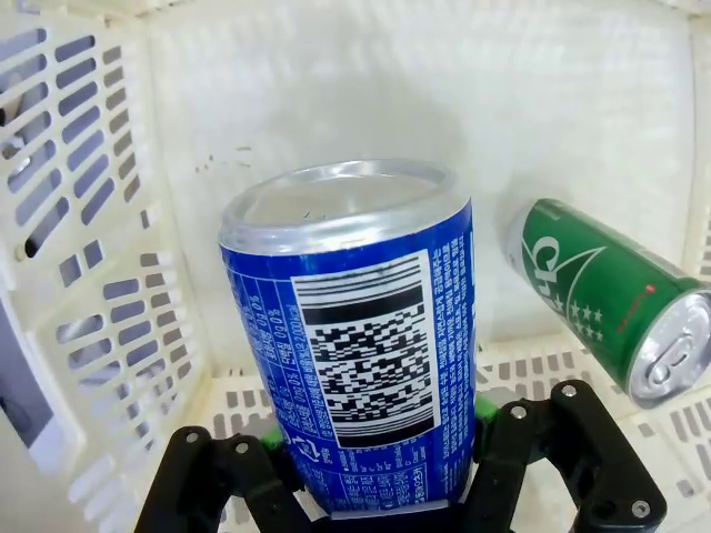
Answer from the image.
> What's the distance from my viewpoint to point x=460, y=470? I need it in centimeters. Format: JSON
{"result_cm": 10.7}
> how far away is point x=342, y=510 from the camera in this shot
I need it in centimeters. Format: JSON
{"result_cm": 10.4}
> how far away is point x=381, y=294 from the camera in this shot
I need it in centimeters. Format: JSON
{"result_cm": 7.7}
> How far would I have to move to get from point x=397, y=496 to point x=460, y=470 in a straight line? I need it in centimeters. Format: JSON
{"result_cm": 2.1}
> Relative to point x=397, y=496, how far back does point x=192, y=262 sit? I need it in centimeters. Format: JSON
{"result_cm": 13.1}
